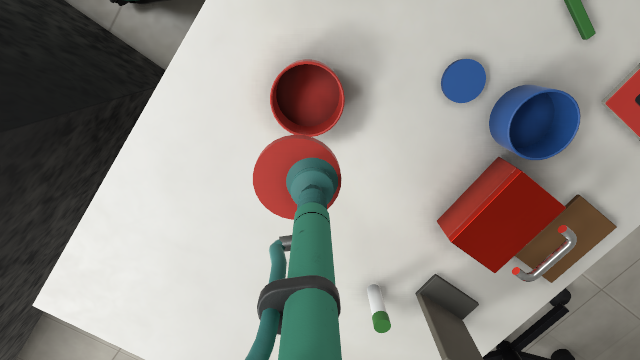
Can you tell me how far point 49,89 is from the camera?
0.661m

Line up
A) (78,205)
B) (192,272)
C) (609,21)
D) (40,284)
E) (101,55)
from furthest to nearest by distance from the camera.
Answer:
(40,284), (78,205), (101,55), (192,272), (609,21)

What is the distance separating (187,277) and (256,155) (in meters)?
0.240

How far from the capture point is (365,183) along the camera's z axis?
1.714 feet

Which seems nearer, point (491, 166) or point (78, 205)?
point (491, 166)

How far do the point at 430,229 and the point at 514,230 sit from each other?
116 millimetres

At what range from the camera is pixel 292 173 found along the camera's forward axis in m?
0.221

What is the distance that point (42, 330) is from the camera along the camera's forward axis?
1.546 metres

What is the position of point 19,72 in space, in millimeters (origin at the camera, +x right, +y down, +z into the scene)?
(-543, -194, 644)

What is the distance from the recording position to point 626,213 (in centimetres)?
54.8

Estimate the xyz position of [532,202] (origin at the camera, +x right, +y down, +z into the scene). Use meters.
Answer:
(0.280, 0.030, 0.469)

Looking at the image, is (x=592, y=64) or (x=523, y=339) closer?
(x=592, y=64)

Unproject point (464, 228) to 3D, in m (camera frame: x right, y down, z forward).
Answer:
(0.195, 0.066, 0.482)

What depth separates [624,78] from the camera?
472 millimetres

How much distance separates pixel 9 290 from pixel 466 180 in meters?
1.164

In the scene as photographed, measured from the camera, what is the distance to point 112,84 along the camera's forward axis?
84.1 centimetres

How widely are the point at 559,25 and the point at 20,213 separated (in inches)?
38.69

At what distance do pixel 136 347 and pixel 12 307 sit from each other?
0.748 metres

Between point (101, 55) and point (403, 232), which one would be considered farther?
point (101, 55)

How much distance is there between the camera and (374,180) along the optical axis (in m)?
0.521

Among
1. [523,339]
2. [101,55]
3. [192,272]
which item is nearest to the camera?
[192,272]

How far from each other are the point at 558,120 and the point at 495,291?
0.293m

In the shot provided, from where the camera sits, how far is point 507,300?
60.5 centimetres
